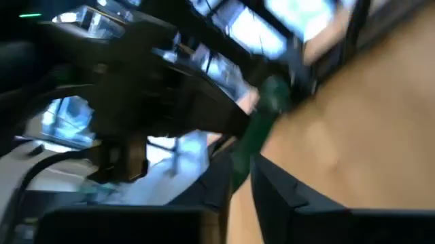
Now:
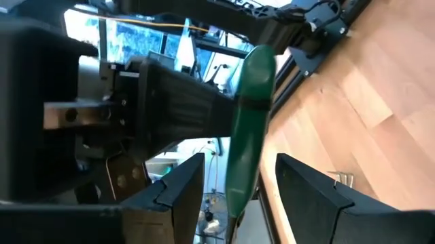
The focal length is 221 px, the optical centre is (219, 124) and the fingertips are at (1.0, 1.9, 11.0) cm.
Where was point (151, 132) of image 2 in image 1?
[186, 120]
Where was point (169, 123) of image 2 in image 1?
[196, 117]
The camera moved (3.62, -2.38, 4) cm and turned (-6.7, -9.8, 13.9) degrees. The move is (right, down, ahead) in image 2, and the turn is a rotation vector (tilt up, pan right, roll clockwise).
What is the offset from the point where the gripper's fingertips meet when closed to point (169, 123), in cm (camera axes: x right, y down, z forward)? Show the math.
Same point in image 1: (196, 117)
Lens distortion: small
Corrected for the turn = (196, 117) rotated by (6.7, 9.8, -13.9) degrees = (229, 92)
Disparity in x = 229 - 169 = 60 px
Pixels from centre = 229 - 219 = 10 px
Depth = (focal length * move right - pixels from centre * move ahead) / disparity = (221 * 3.62 - 10 * 4) / 60 = (800.02 - 40) / 60 = 760.02 / 60 = 12.7 cm
Right of the camera = (x - centre x) * depth / focal length = (169 - 219) * 12.7 / 221 = -2.9 cm
Down from the camera = (y - centre y) * depth / focal length = (123 - 124) * 12.7 / 221 = -0.1 cm
Offset = (right, down, depth) - fingertips = (-2.9, -0.1, 12.7) - (1.0, 1.9, 11.0) = (-3.9, -2.0, 1.7) cm
Between the fingers? no
